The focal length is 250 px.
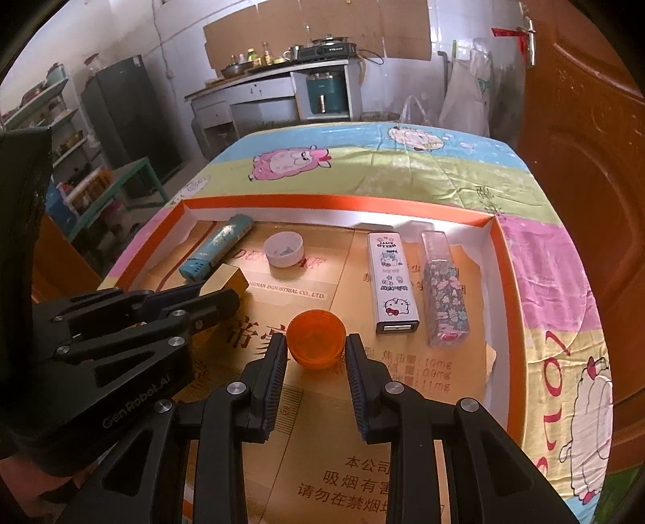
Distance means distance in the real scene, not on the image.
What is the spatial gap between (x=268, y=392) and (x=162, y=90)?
2957 mm

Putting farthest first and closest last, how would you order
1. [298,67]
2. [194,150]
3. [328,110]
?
[194,150], [328,110], [298,67]

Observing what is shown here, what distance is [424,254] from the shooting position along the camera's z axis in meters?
0.158

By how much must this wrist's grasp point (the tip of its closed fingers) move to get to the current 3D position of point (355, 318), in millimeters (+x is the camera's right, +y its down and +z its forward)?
(21, -11, 20)

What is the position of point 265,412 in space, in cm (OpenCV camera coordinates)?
(-1.7, 4.4, 7.1)

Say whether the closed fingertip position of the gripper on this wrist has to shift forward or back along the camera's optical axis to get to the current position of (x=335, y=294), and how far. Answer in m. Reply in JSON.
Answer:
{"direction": "forward", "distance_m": 0.034}

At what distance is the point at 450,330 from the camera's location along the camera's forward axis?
116 mm

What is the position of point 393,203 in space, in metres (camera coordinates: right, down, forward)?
(0.056, -0.054, 0.176)

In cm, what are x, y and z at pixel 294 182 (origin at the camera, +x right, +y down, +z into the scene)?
(-2.8, -10.9, 27.6)

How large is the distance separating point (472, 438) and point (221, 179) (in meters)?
0.378

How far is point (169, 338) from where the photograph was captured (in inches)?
3.33

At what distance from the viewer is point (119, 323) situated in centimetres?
11.0

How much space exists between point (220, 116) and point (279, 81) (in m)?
0.552

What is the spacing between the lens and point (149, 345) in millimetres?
76

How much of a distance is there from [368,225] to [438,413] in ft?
0.506

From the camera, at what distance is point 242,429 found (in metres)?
0.064

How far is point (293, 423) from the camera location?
11.6 centimetres

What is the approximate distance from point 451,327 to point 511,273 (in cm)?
5.5

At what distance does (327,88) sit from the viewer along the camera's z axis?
3.976ft

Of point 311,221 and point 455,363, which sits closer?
point 455,363

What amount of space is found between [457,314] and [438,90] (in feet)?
6.125

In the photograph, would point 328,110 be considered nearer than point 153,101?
Yes

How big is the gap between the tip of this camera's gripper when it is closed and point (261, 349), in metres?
0.039

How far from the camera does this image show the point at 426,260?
0.151 metres

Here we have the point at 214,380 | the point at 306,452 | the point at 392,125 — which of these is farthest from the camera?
the point at 392,125

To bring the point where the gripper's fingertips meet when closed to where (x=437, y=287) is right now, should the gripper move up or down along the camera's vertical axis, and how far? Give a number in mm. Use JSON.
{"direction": "up", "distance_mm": 30}

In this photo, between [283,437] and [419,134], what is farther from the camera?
[419,134]
